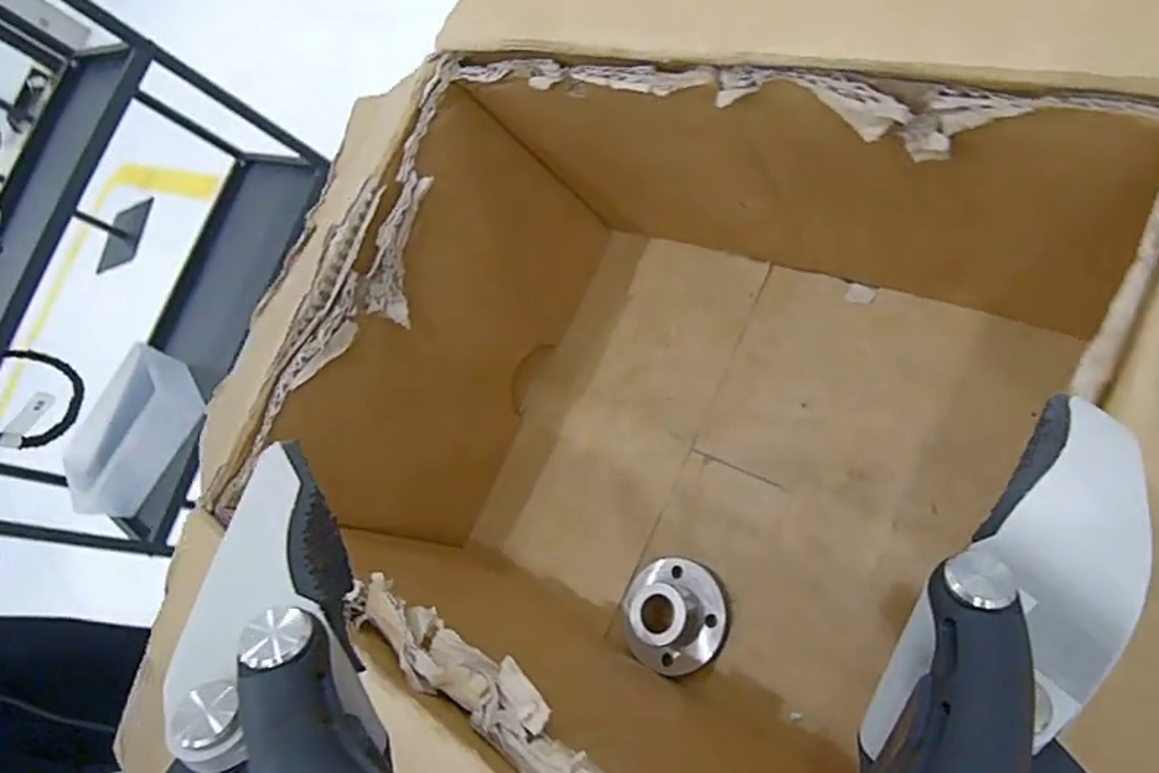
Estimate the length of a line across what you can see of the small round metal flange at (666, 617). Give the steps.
Physical span ≈ 5.2 cm
Edge pixels: (622, 617), (729, 617)
Apparent span = 729 - 622 = 107 px
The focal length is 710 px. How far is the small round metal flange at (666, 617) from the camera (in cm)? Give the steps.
Depth = focal length × physical span / apparent span = 710 × 5.2 / 107 = 34.5 cm
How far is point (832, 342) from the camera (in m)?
0.349
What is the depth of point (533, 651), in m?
0.303
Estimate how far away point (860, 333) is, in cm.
34.3
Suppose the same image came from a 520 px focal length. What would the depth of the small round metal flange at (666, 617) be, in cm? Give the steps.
Depth = focal length × physical span / apparent span = 520 × 5.2 / 107 = 25.3 cm
